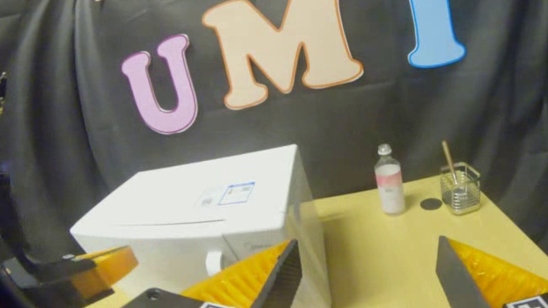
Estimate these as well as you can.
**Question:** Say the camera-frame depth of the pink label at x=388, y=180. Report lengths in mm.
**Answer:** It's about 561 millimeters away.

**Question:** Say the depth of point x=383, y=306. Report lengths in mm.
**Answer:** It's about 361 millimeters away.

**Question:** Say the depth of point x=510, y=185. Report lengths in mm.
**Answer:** It's about 624 millimeters away.

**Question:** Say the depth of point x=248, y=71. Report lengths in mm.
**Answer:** It's about 656 millimeters away.

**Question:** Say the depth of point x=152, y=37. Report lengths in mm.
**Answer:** It's about 677 millimeters away.

